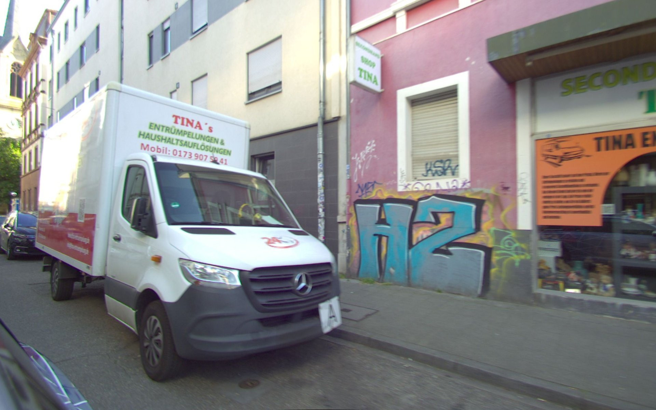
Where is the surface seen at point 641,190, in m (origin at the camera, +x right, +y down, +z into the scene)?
(3.92, -0.16, 4.19)

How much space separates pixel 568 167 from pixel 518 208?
0.80 m

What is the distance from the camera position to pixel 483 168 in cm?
525

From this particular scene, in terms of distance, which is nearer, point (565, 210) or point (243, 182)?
point (243, 182)

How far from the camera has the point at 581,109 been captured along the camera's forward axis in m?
4.51

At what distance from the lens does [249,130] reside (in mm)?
5714

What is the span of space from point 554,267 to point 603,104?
217 cm

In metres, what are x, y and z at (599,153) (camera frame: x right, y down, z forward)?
(3.55, -0.62, 4.37)

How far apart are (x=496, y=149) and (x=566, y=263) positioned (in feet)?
6.07

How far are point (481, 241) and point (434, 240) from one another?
78cm

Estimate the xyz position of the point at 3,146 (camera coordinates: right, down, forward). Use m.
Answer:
(-40.53, -7.07, 43.25)

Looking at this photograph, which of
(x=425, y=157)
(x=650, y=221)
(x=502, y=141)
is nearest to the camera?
(x=650, y=221)

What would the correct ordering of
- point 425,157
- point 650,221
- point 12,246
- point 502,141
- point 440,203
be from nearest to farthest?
point 650,221
point 502,141
point 440,203
point 425,157
point 12,246

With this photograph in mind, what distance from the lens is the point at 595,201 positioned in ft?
14.4

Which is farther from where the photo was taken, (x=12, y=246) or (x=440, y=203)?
(x=12, y=246)

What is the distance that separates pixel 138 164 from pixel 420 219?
14.4ft

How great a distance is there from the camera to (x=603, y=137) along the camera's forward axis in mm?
4393

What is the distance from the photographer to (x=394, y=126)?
249 inches

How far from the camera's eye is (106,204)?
4176 mm

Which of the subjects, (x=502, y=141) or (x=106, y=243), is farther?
(x=502, y=141)

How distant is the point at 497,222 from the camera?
5149 mm

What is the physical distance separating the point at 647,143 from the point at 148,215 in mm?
5682

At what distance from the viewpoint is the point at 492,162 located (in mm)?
5195
